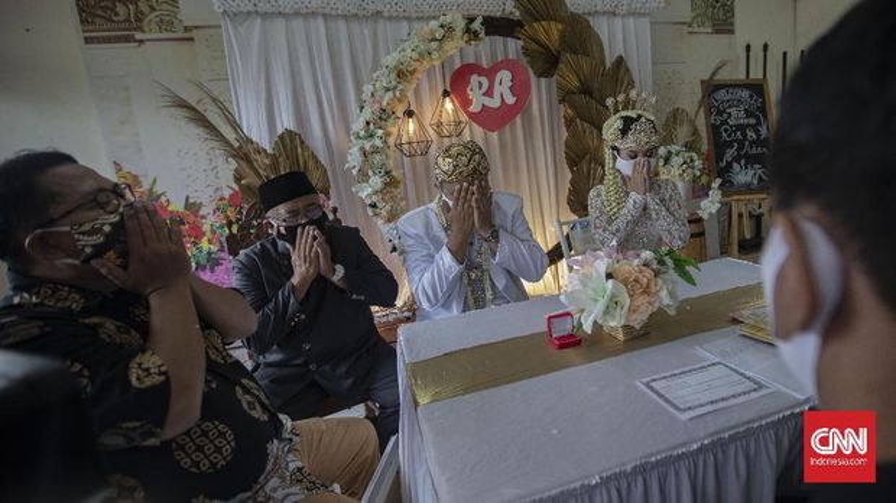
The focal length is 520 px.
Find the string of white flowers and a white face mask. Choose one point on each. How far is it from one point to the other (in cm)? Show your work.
String of white flowers: at (389, 113), depth ≈ 253.5 cm
White face mask: at (824, 292), depth ≈ 51.4 cm
Gap in the image plane ≈ 96.3 cm
Depth gap = 253.5 − 51.4 = 202.1 cm
Distance = √(gap in the image plane² + depth gap²) = √(96.3² + 202.1²) = 223.9 cm
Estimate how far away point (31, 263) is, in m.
0.888
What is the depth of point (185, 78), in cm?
252.4
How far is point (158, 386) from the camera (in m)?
0.865
